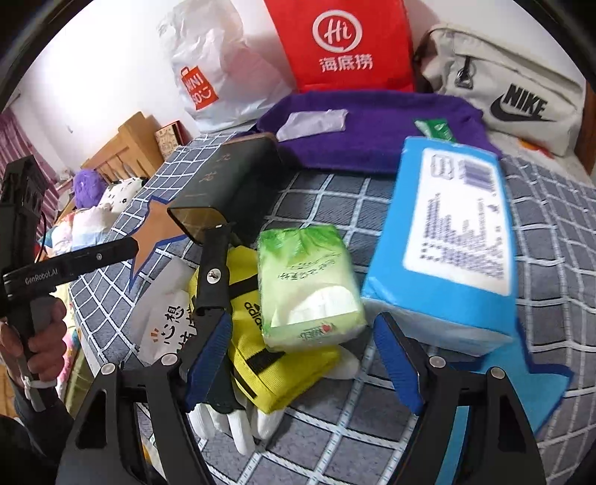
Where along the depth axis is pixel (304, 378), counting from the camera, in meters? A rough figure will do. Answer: About 0.11 meters from the camera.
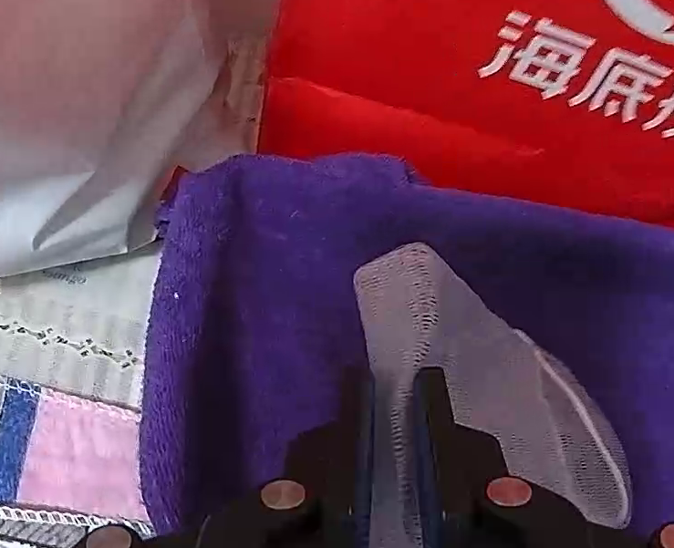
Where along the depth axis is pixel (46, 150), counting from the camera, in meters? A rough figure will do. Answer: About 0.13 meters from the camera.
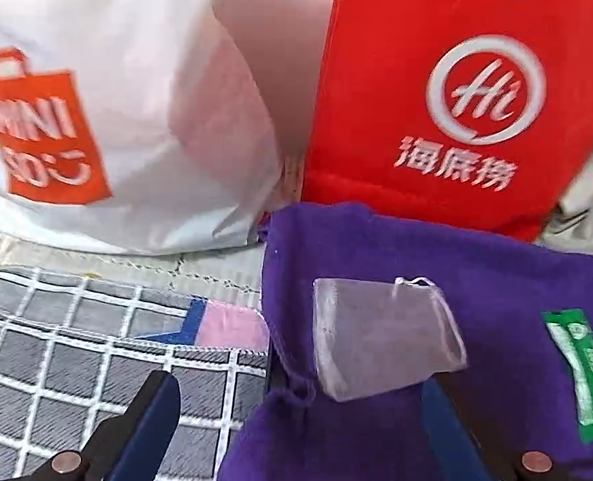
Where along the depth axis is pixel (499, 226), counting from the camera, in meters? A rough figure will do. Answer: About 0.34 meters from the camera.
